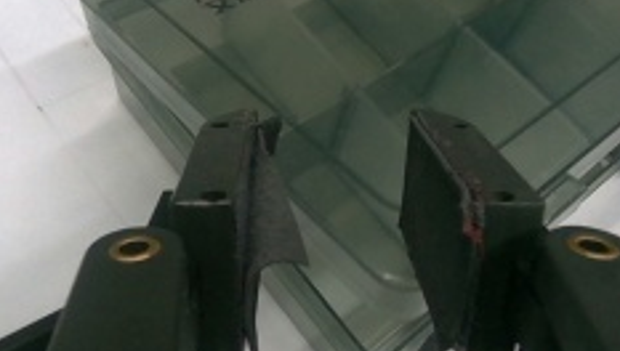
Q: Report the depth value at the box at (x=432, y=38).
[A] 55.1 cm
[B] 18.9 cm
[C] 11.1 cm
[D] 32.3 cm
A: B
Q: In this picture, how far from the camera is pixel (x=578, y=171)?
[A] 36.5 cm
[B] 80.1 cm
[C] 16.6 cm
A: C
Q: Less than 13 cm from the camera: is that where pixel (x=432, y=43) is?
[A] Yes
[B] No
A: B
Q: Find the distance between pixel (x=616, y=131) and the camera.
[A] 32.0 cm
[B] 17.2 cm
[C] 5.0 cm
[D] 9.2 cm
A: B
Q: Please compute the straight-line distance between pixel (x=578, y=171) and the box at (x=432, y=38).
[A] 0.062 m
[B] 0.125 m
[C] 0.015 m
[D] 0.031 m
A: A
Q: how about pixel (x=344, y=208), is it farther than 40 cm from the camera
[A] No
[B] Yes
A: A
